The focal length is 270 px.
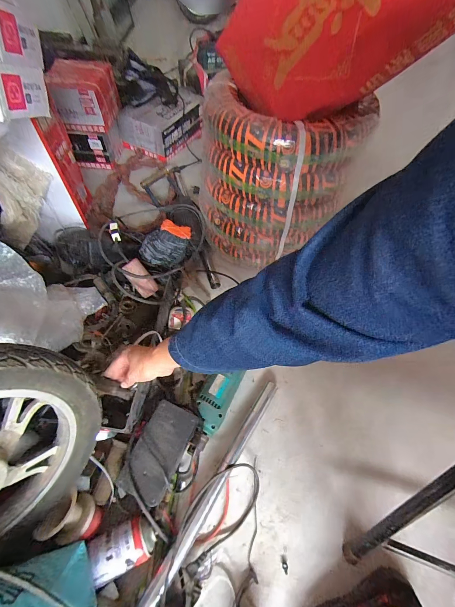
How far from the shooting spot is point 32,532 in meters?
0.418

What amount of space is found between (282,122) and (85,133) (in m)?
0.737

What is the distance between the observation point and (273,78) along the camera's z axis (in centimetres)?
53.8

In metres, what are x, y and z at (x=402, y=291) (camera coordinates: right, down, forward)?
(0.111, -0.008, 0.174)

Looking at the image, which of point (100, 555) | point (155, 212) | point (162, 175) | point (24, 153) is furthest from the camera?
point (162, 175)

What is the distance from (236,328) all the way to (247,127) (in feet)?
1.389

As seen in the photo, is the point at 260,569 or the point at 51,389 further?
the point at 260,569

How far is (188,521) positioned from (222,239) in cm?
63.5

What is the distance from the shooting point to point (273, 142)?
0.517m

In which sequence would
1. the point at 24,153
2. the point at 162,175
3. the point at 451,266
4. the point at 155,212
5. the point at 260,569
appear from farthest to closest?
the point at 162,175, the point at 155,212, the point at 24,153, the point at 260,569, the point at 451,266

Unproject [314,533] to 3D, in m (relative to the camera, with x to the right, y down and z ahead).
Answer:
(0.166, 0.440, 0.522)

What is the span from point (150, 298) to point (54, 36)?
112.6 centimetres

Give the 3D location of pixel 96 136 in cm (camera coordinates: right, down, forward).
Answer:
(-44.4, -56.5, 92.5)

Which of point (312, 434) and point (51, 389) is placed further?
point (312, 434)

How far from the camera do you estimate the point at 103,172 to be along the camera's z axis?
3.420 feet

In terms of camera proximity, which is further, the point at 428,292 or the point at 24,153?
the point at 24,153

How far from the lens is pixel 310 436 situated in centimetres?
61.1

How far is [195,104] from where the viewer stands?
3.579ft

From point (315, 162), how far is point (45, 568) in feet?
2.584

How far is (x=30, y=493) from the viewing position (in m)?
0.420

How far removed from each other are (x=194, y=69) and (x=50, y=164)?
105.2 centimetres

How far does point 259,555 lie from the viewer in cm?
49.8

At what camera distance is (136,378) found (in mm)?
460
